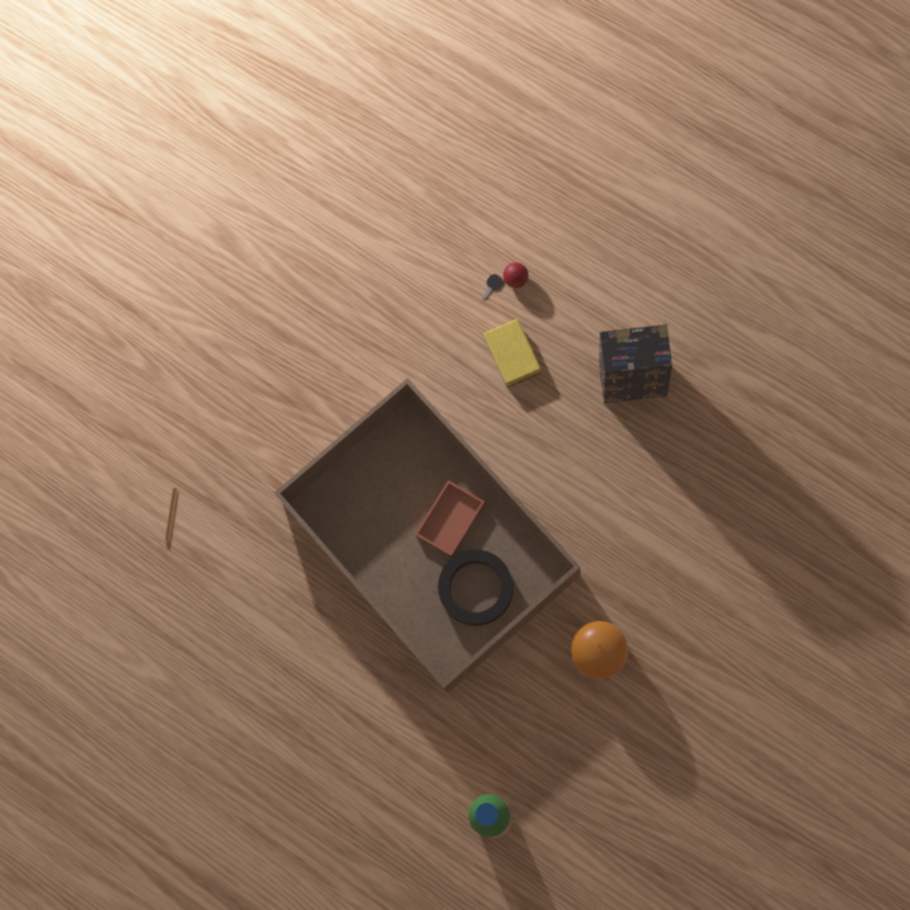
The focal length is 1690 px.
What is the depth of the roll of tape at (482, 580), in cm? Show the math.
Real size ≈ 10.9 cm
Edge pixels: (449, 614), (502, 561)
Size in the image = sqrt((502 - 449)^2 + (614 - 561)^2) = 75 px
Depth = focal length * real size / size in the image = 1690 * 10.9 / 75 = 245.6 cm
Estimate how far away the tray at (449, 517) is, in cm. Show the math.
Real size ≈ 9.5 cm
Edge pixels: (433, 545), (466, 491)
Size in the image = sqrt((466 - 433)^2 + (545 - 491)^2) = 63 px
Depth = focal length * real size / size in the image = 1690 * 9.5 / 63 = 254.8 cm
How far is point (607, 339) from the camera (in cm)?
240.0
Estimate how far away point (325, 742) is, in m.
2.457
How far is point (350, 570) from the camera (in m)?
2.511
